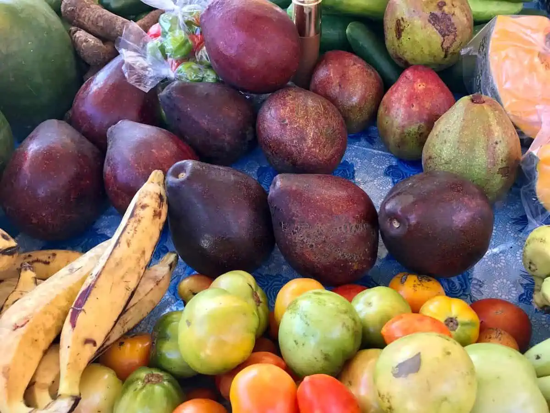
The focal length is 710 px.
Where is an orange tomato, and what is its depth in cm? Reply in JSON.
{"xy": [412, 326], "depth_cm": 59.6}
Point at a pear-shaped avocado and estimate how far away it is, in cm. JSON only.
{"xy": [217, 217], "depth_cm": 73.4}
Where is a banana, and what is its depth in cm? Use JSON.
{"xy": [110, 286], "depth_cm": 63.3}
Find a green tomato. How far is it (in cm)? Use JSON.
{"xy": [217, 331], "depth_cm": 60.3}
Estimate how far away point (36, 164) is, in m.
0.809
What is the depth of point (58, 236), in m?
0.842
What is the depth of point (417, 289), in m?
0.711
